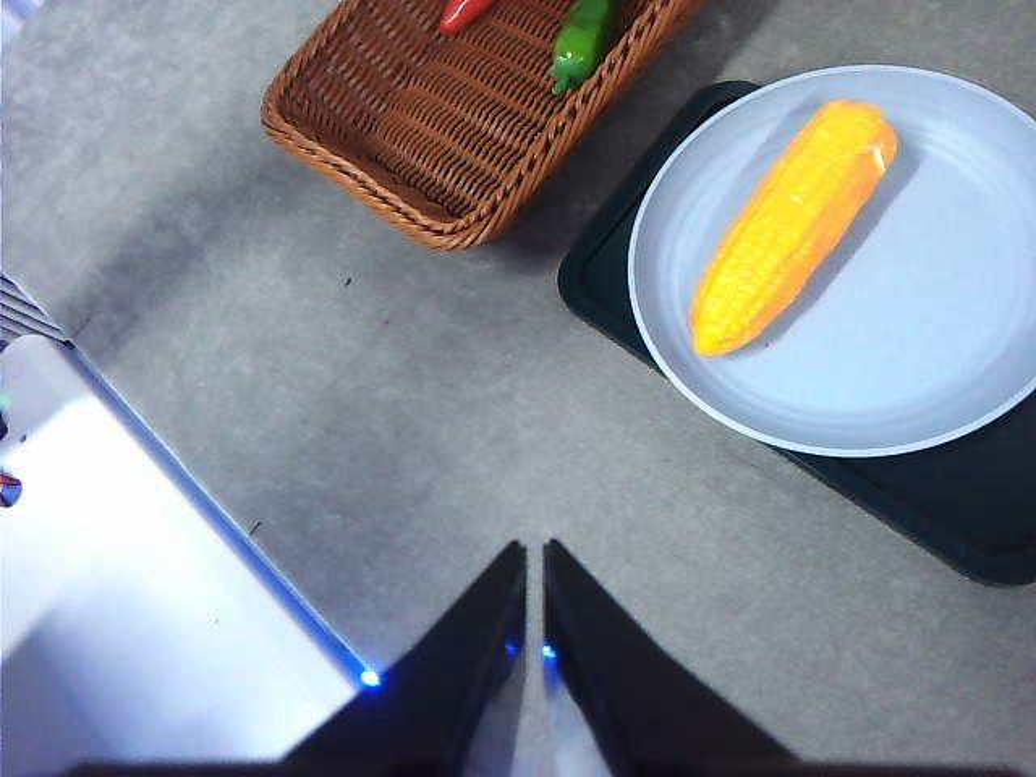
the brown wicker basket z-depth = 46.0 centimetres
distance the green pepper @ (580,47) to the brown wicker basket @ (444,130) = 10.2 centimetres
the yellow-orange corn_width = 4.3 centimetres
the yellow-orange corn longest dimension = 13.4 centimetres
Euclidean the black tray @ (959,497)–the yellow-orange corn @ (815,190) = 14.7 centimetres
